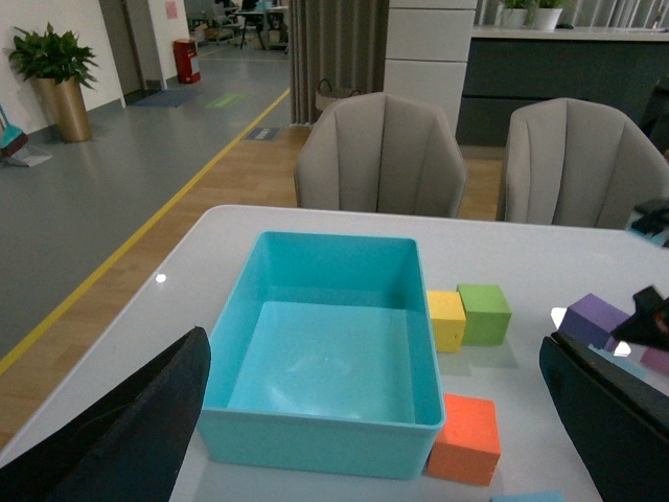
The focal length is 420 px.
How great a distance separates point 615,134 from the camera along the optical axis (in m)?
0.971

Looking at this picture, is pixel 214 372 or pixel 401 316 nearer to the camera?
pixel 214 372

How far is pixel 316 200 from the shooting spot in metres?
1.012

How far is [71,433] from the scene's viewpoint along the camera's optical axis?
0.215 ft

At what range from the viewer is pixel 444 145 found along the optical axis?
3.163 ft

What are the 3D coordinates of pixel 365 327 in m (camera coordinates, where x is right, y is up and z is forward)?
(0.046, -0.104, 0.613)

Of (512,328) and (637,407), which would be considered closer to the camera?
(637,407)

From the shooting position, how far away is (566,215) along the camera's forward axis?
1.015 m

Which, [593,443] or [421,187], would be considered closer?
[593,443]

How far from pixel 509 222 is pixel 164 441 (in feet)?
3.436

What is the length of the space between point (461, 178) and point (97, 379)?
2.668 feet

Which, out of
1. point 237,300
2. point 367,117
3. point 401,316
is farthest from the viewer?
point 367,117

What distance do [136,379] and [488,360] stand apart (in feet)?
1.819

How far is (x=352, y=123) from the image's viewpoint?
98.2 centimetres

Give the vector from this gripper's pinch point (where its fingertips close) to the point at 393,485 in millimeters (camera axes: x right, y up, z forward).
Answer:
(51, -211, 319)

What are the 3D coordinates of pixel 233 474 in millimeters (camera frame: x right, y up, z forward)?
(-104, -226, 430)

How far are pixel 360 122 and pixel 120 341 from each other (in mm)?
691

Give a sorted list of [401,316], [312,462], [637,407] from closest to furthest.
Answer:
[637,407]
[312,462]
[401,316]

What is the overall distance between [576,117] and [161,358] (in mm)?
1136

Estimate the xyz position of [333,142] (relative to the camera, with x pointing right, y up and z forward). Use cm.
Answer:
(0.0, 27.0, 98.6)

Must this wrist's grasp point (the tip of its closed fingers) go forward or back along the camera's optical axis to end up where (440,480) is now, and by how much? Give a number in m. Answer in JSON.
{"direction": "forward", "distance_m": 0.322}

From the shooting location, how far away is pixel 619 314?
1.778 ft

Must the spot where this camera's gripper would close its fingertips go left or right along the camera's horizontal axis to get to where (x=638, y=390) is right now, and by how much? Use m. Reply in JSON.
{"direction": "right", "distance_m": 0.047}

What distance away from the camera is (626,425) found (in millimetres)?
75

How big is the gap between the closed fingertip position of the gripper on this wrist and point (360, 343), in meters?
0.495

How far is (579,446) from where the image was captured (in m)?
0.090

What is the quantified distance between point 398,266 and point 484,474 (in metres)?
0.315
